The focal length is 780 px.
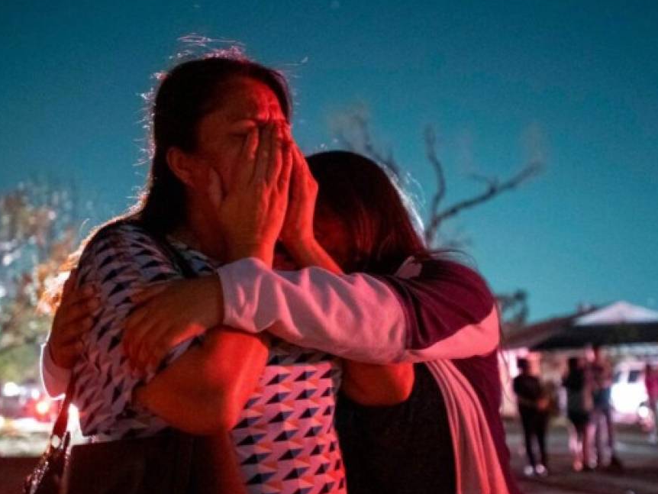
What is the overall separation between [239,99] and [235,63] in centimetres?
13

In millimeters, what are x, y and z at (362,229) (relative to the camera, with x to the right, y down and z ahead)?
(96, -50, 2219)

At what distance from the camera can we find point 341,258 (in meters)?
2.20

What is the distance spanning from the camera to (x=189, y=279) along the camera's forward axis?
143 centimetres

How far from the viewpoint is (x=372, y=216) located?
226 centimetres

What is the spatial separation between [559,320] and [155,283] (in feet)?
123

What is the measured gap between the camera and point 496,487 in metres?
1.91

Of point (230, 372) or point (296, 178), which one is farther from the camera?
point (296, 178)

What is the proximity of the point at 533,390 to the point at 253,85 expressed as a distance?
1060 cm

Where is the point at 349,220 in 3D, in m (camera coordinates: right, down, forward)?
(0.06, -0.08, 2.21)

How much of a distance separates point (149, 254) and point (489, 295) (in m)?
0.86

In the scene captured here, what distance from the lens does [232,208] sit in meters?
1.54

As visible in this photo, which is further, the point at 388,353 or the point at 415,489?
the point at 415,489

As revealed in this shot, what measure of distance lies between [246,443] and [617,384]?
2603 cm

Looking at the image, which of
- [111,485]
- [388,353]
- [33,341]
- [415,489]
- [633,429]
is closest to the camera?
[111,485]

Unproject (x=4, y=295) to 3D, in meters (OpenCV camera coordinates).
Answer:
(-11.40, 1.71, 27.50)

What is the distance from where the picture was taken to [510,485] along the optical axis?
1966 millimetres

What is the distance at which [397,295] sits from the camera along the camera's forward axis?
5.15 ft

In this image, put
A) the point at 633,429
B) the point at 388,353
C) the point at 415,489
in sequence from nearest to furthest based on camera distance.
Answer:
the point at 388,353, the point at 415,489, the point at 633,429

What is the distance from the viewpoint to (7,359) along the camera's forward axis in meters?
54.5

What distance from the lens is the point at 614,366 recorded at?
31.5m

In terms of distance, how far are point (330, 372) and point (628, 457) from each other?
13.9 metres

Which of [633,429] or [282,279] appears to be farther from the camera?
[633,429]
